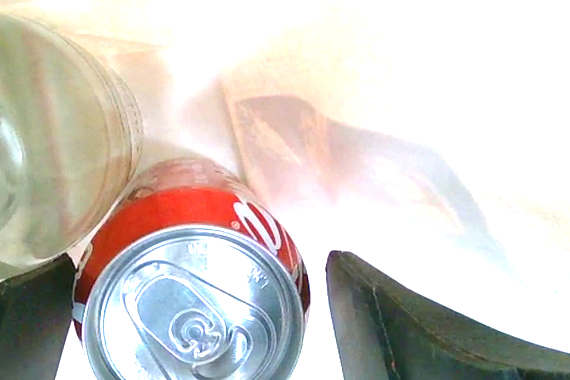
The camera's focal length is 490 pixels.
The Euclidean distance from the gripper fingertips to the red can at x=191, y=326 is 3.8 cm.
